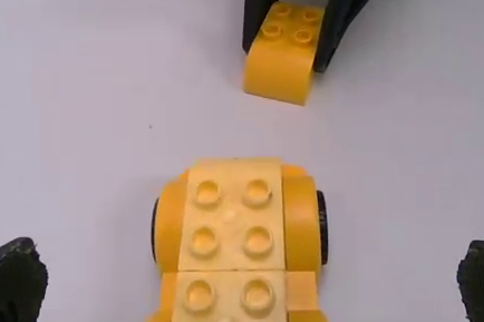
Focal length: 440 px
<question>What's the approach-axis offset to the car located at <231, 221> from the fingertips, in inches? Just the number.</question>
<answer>1.5</answer>
